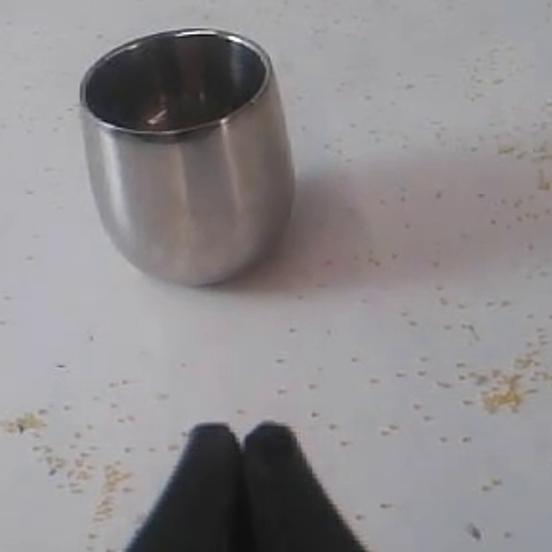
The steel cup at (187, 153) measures 7.2 centimeters across.
